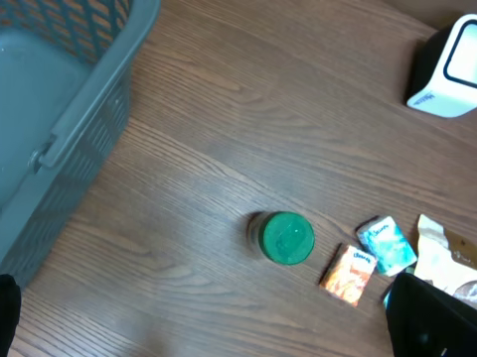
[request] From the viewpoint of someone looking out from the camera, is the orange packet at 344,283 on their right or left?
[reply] right
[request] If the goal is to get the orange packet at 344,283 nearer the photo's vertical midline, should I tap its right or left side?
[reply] right
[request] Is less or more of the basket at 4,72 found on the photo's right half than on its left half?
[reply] less
